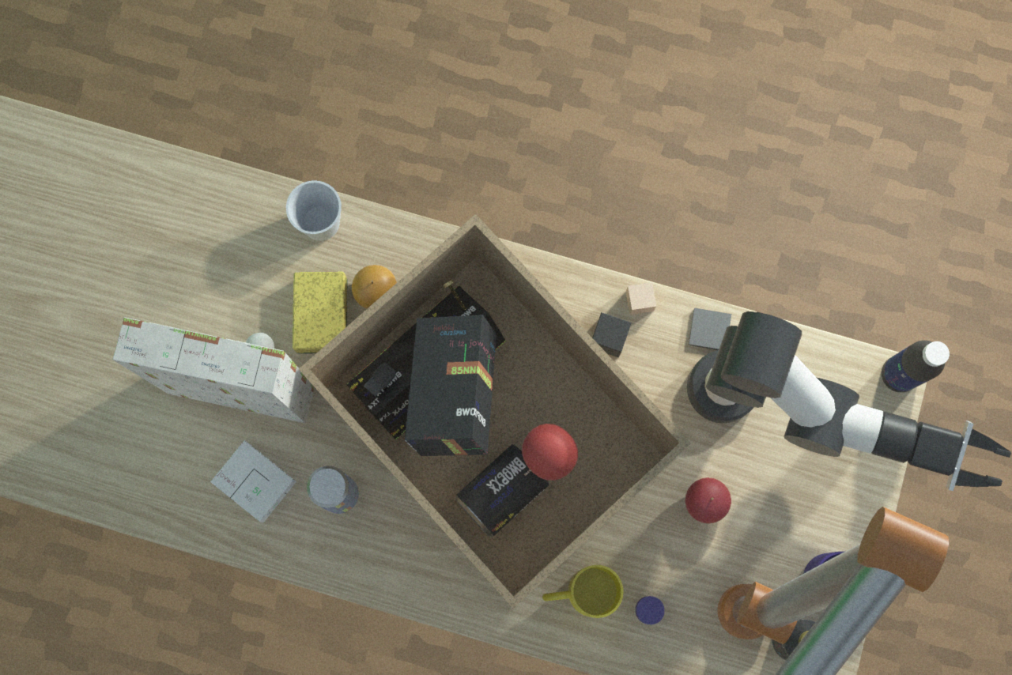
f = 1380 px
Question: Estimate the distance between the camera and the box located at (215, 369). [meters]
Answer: It's roughly 1.63 meters from the lens.

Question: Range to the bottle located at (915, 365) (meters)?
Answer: Estimated at 1.78 meters.

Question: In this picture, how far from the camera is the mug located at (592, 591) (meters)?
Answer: Roughly 1.85 meters.

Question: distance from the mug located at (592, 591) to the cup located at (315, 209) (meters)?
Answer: The distance is about 0.65 meters.

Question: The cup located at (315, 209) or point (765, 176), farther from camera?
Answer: I'd go with point (765, 176).

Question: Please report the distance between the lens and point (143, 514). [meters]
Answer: 1.87 meters.

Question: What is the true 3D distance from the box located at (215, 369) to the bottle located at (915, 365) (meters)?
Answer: The distance is about 0.88 meters.

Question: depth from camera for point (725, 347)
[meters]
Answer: Depth: 1.71 meters.

